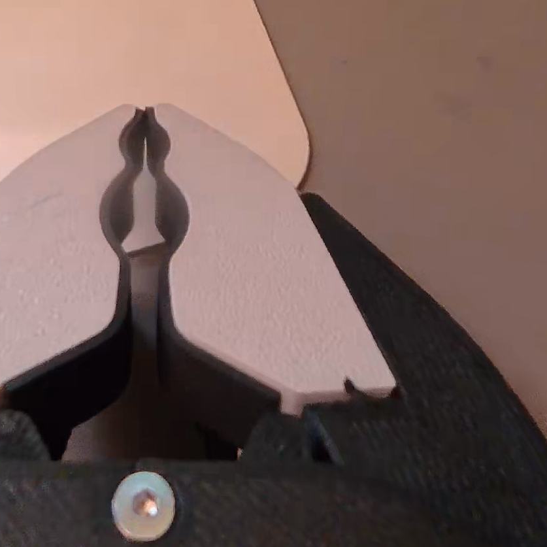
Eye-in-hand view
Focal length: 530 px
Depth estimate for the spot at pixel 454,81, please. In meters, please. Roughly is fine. 0.17 m
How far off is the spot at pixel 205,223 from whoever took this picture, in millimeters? 90 mm
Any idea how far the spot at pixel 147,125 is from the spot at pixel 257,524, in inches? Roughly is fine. 3 in
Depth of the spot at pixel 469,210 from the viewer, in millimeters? 162 mm
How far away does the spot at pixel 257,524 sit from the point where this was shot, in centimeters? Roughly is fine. 6 cm
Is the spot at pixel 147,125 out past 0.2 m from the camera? nope
